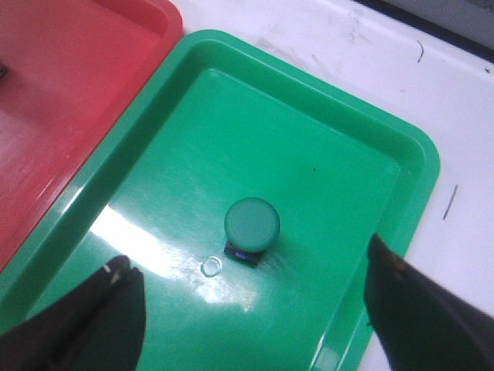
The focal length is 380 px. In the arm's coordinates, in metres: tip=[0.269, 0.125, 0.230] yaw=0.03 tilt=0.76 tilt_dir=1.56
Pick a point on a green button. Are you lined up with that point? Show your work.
Green button: at (252, 229)
Where the gripper would land, going straight down: (243, 316)
Gap right in the picture ≈ 0.005 m
Gap up in the picture ≈ 0.050 m
Picture right, in the arm's axes = (cos(yaw), sin(yaw)) = (cos(0.03), sin(0.03)) = (1.000, 0.030)
Picture up, in the arm's axes = (-sin(yaw), cos(yaw)) = (-0.030, 1.000)
Move = gap right * picture right + gap up * picture up = 0.005 * (1.000, 0.030) + 0.050 * (-0.030, 1.000) = (0.004, 0.050) m
New position = tip + move = (0.269, 0.125) + (0.004, 0.050) = (0.273, 0.175) m
Distance to move = sqrt(0.004^2 + 0.050^2) = 0.050 m
Lined up (within 0.02 m)? 0.050 >= 0.02, so no
